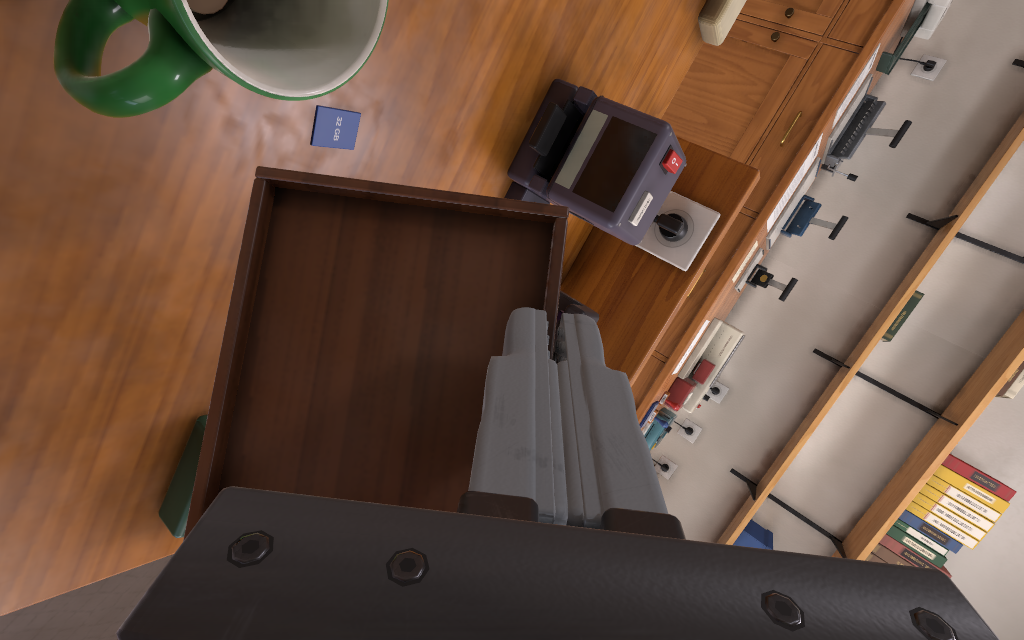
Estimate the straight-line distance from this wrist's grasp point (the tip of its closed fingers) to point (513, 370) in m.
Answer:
0.040

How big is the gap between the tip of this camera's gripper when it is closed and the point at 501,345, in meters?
0.017

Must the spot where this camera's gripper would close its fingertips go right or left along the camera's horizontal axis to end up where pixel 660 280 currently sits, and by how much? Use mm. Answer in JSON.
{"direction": "right", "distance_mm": 189}

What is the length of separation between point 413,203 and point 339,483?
91mm

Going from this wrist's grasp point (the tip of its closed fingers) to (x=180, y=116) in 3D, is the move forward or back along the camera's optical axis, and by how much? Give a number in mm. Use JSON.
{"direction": "forward", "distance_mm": 95}

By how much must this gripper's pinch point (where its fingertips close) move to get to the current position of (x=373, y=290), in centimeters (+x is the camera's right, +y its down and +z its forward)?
(-5.5, -1.9, 1.1)

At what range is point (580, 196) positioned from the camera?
1.471 feet

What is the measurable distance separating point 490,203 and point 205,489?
12.0 centimetres

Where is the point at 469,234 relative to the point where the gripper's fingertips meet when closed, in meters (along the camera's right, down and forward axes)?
(-0.025, -0.038, 0.014)

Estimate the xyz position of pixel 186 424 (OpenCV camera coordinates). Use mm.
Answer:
(-224, 72, 347)

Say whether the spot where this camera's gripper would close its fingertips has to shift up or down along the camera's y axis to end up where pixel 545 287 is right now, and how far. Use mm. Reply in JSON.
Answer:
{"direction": "up", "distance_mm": 20}

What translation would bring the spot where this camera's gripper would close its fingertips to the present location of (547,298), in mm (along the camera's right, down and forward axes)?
(0, -16, 4)

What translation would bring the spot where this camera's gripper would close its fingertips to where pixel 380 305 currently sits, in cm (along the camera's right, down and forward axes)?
(-5.3, -1.4, 1.0)

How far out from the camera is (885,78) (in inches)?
80.16

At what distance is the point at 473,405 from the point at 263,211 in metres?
0.090

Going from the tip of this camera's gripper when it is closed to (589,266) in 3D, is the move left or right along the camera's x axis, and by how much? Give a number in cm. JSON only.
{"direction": "right", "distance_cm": 10.1}

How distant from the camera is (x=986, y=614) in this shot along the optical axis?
1843mm

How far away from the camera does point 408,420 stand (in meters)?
0.159

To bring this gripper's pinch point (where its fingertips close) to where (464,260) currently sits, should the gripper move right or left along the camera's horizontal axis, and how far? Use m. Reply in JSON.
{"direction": "left", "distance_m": 0.026}

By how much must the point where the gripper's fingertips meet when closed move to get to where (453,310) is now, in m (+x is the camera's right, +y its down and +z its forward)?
(-0.030, -0.013, 0.010)
